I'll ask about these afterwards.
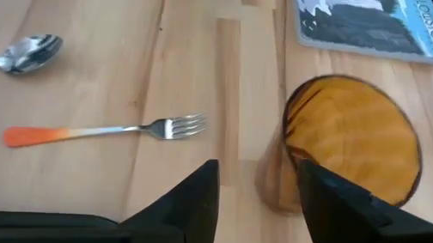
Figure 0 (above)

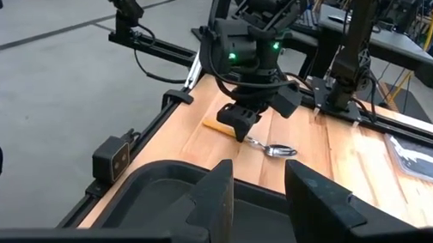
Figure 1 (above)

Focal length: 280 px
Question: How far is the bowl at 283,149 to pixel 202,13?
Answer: 177.9 inches

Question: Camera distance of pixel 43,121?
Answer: 69.7 inches

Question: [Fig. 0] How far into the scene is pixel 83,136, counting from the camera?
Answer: 10.2 inches

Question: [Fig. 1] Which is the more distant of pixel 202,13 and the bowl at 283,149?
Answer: Pixel 202,13

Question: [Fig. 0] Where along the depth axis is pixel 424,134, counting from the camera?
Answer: 11.9 inches

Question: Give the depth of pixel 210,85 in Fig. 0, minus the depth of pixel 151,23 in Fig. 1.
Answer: -133.2 inches

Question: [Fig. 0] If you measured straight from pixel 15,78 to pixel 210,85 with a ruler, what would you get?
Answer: 7.3 inches

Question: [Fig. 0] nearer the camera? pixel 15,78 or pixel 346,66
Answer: Pixel 15,78

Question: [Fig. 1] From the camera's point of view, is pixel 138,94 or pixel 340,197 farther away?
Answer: Pixel 138,94

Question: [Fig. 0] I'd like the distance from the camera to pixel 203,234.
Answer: 3.0 inches

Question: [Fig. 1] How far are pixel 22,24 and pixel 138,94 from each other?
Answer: 61.6 inches

